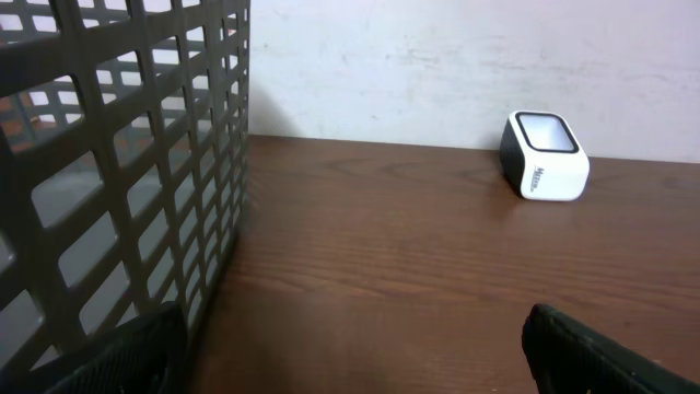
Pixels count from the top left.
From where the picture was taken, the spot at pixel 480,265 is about 14.4 in away.
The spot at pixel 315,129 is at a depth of 23.3 in.
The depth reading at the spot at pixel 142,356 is 3.2 in.
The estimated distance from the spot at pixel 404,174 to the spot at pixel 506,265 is 8.1 in.
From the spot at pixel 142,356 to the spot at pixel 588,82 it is 25.7 in.
